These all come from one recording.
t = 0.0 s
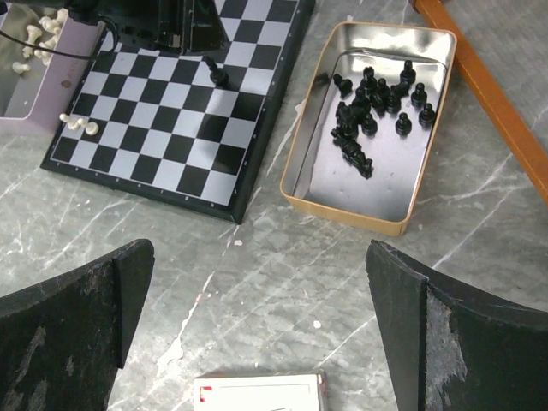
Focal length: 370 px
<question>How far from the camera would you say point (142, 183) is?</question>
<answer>Approx. 41.6cm.</answer>
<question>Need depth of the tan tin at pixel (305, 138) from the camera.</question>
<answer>Approx. 37.7cm.</answer>
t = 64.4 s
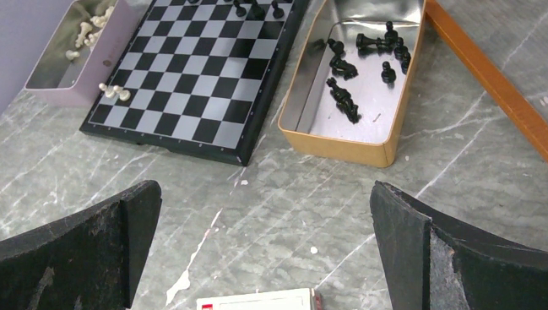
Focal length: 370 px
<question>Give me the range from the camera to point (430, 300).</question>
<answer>Approx. 9.2cm.</answer>
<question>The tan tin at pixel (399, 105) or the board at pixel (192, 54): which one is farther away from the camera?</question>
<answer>The board.</answer>
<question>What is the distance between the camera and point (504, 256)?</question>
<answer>Approx. 7.0cm.</answer>
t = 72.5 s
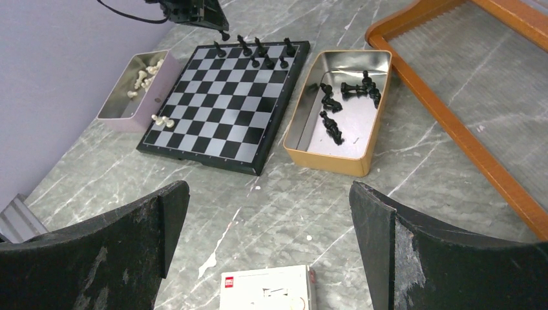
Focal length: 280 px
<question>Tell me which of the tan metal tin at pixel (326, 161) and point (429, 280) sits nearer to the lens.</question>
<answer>Point (429, 280).</answer>
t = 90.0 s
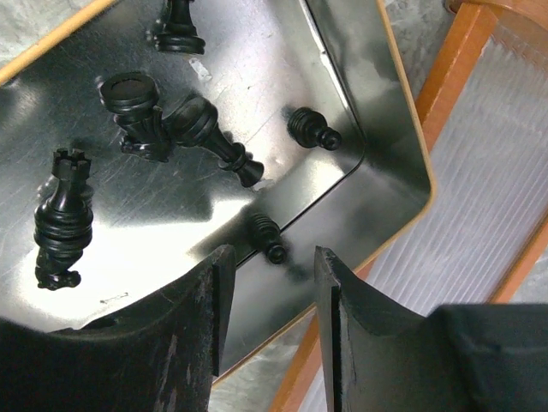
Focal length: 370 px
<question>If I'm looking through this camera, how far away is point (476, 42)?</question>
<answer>Approx. 15.1cm.</answer>
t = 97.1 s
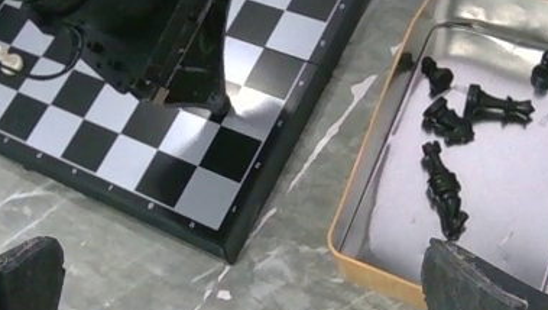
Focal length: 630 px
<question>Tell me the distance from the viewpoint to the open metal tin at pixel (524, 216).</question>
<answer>Approx. 36.6cm.</answer>
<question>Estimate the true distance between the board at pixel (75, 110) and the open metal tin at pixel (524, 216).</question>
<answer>Approx. 30.2cm.</answer>
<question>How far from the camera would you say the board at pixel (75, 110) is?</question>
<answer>Approx. 44.1cm.</answer>
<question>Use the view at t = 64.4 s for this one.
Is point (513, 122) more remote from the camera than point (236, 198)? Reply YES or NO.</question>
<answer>NO.</answer>
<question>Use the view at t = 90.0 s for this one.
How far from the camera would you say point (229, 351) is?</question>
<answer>Approx. 15.0cm.</answer>
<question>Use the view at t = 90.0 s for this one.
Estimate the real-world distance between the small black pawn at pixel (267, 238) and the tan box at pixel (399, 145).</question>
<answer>Approx. 7.0cm.</answer>
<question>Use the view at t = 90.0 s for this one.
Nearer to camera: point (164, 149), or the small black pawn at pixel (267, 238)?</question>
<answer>Point (164, 149).</answer>
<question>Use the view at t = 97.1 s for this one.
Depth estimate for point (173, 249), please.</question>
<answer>Approx. 40.2cm.</answer>
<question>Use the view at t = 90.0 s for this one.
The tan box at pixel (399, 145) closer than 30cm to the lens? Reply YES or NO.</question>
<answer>YES.</answer>
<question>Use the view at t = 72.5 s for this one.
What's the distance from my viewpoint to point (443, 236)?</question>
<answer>Approx. 7.2cm.</answer>
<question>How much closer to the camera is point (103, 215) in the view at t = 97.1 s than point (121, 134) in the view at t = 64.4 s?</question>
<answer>7.8cm.</answer>
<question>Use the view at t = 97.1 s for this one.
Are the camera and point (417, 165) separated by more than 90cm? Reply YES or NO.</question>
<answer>NO.</answer>
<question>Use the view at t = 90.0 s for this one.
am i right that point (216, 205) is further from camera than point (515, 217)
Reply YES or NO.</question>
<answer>NO.</answer>
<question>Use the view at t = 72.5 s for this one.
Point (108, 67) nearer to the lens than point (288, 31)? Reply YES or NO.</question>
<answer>NO.</answer>
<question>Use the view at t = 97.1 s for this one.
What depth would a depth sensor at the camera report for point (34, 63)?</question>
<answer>Approx. 46.7cm.</answer>
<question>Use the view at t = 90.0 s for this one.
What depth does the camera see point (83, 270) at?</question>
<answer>Approx. 15.3cm.</answer>
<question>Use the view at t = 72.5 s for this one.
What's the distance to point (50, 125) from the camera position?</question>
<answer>Approx. 64.0cm.</answer>
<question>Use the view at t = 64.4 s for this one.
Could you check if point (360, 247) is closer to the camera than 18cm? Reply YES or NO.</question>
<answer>NO.</answer>
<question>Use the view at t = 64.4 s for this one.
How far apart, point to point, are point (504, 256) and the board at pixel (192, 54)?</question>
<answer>Approx. 50.4cm.</answer>
